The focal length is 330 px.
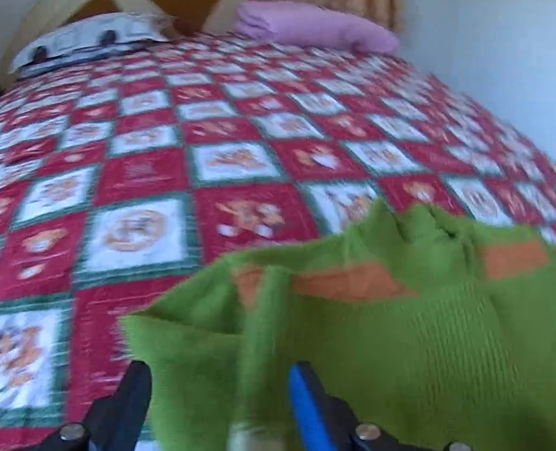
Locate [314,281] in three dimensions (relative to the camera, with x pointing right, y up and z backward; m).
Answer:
(0.025, -0.036, -0.215)

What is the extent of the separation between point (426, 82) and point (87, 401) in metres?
1.10

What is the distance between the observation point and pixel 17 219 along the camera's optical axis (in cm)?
25.4

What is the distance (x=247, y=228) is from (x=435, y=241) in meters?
0.15

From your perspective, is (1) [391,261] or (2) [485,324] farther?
(1) [391,261]

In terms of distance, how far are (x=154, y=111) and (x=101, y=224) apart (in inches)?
11.82

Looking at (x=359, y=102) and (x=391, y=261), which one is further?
(x=359, y=102)

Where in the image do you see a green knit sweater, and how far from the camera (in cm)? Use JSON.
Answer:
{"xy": [431, 342], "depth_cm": 15.7}

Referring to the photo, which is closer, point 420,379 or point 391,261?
point 420,379

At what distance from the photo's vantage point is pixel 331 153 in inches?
14.80

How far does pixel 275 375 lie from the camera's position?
0.13 m

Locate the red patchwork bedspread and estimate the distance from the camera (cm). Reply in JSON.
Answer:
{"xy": [130, 187], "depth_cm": 28.6}

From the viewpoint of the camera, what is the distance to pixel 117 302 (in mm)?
192

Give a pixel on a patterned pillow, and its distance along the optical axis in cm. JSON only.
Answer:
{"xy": [92, 39], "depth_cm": 90.3}

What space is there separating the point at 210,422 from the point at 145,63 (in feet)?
3.03

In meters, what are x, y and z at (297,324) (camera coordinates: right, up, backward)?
(0.010, -0.046, -0.149)

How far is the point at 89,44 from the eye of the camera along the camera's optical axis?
0.91 m

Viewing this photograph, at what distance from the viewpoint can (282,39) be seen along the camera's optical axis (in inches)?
38.89

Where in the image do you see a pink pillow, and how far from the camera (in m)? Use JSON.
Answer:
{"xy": [312, 27], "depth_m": 0.997}

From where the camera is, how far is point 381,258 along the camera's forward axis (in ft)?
0.79

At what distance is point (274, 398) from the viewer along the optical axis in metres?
0.12
